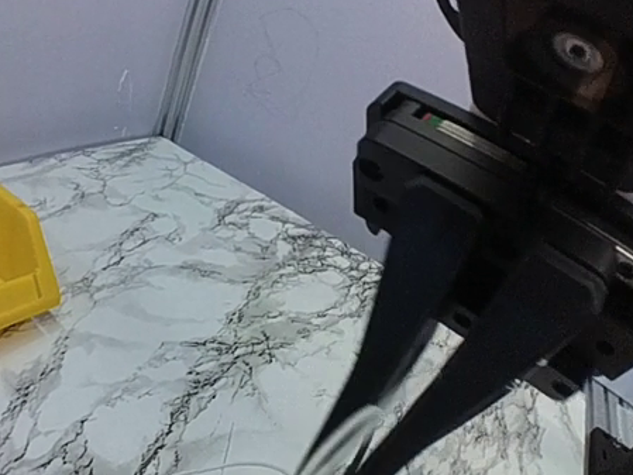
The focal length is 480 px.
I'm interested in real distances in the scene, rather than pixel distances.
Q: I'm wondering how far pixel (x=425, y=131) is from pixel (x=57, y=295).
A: approx. 28.6 cm
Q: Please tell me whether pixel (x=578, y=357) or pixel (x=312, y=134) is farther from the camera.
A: pixel (x=312, y=134)
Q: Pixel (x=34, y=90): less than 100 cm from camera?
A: yes
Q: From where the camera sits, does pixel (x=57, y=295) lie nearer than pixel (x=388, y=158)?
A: no
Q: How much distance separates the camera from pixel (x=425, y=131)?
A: approx. 11.8 cm
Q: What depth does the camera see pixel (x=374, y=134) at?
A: approx. 11.9 cm
